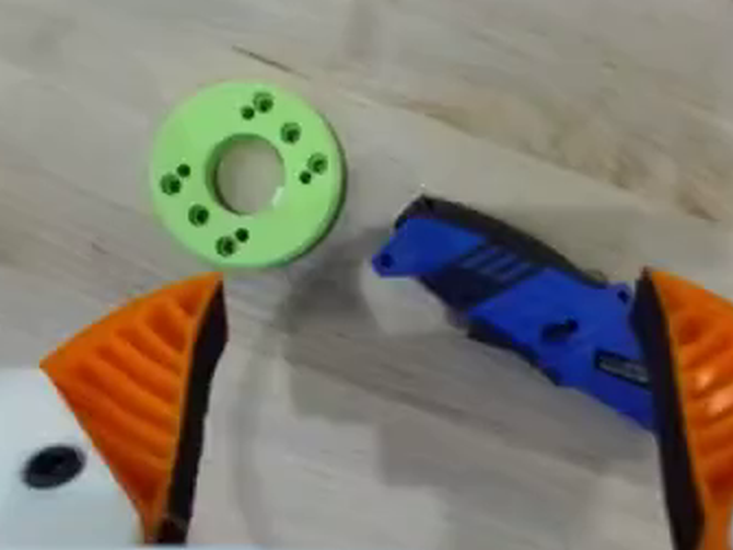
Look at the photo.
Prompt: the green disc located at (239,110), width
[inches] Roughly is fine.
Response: The estimated width of the green disc located at (239,110) is 3 in.

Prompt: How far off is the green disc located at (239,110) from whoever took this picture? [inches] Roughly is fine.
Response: Looking through the camera, the green disc located at (239,110) is about 15 in away.

